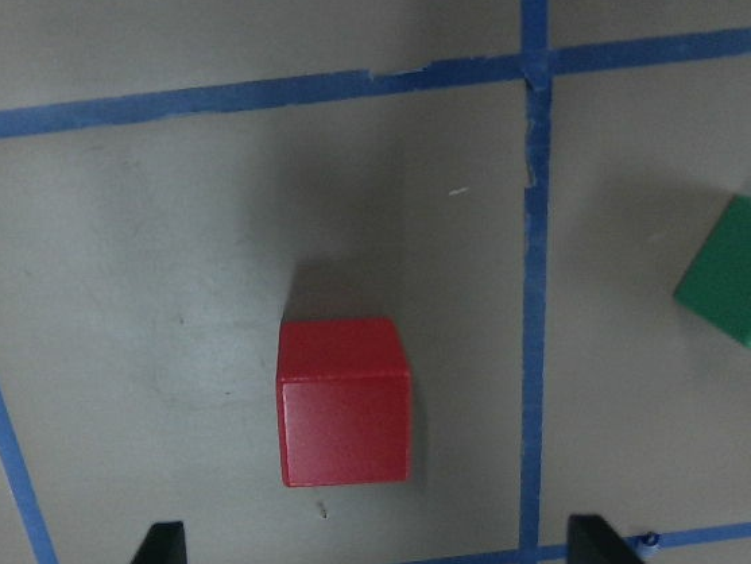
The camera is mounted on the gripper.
Relative to the gripper's fingertips, the red block seen at 343,402 is positioned 1 cm to the left, 2 cm up and 6 cm forward.
